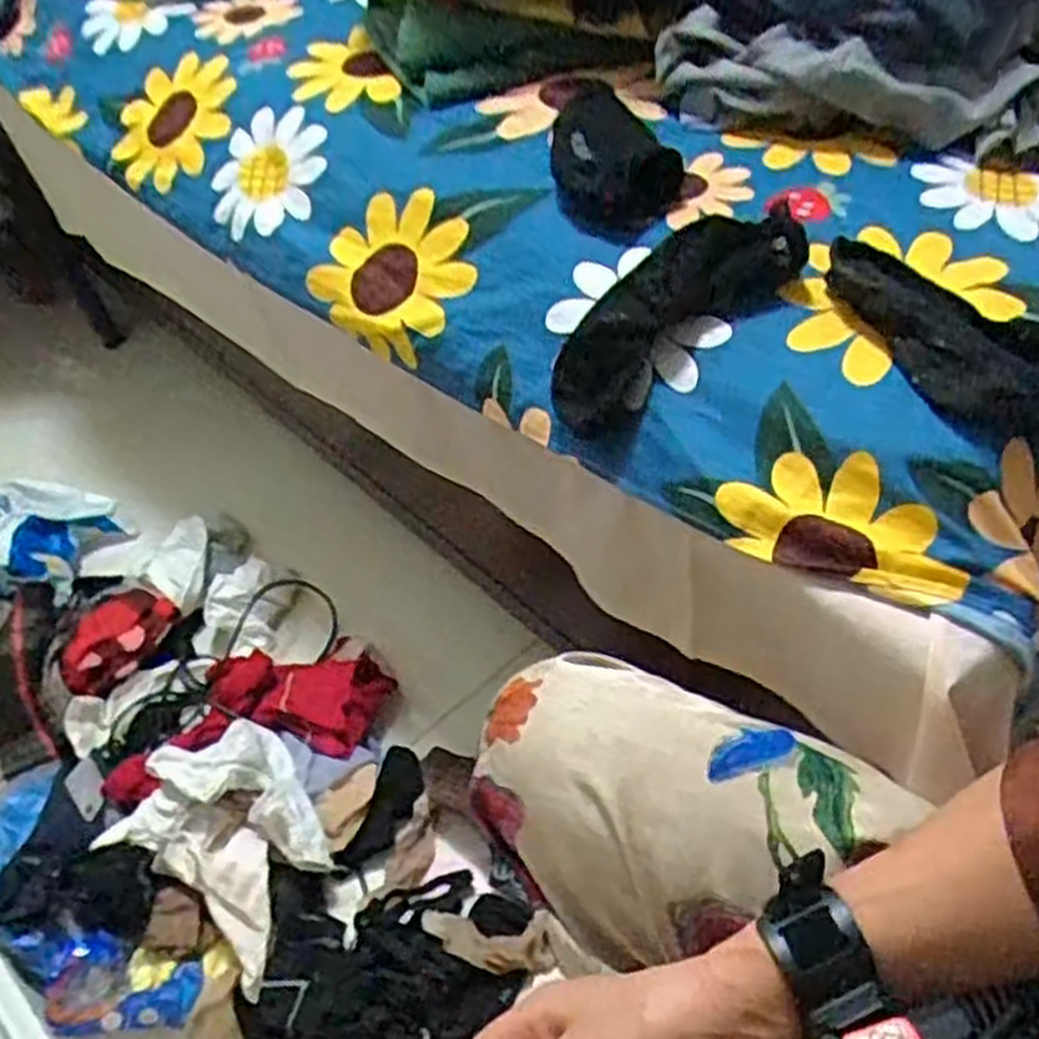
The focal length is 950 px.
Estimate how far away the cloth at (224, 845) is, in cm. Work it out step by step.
Endpoints: (95, 839), (256, 995)
Physical size ≈ 21.1 cm
Size in pixels = √((256 − 95)² + (995 − 839)²) = 224 px
Depth = focal length × physical size ÷ size in pixels = 950 × 21.1 ÷ 224 = 89.5 cm
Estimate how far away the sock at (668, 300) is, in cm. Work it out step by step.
Endpoints: (554, 410), (790, 209)
Physical size ≈ 20.0 cm
Size in pixels = √((790 − 554)² + (410 − 209)²) = 310 px
Depth = focal length × physical size ÷ size in pixels = 950 × 20.0 ÷ 310 = 61.3 cm
